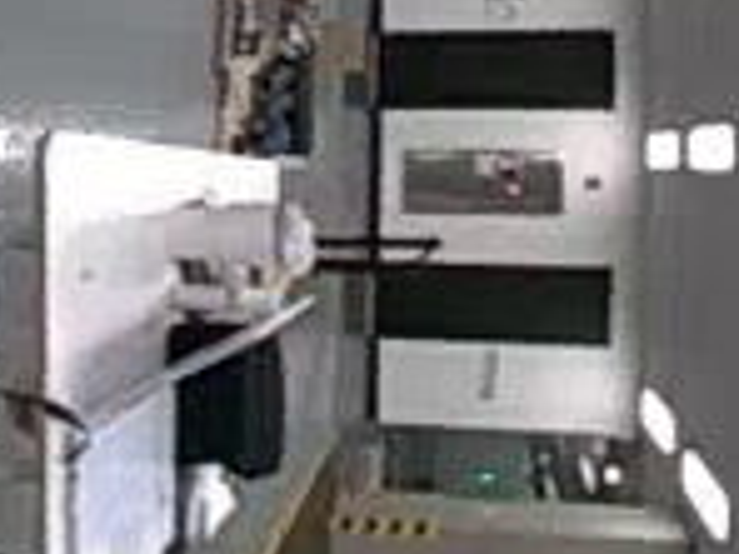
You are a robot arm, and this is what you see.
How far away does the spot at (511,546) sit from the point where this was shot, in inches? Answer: 313.1 in
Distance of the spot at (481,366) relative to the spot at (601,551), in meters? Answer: 1.953 m
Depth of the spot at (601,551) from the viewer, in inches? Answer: 310.0 in
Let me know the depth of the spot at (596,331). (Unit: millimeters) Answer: 9168 mm
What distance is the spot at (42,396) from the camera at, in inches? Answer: 44.0 in
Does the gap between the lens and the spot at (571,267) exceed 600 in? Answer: No
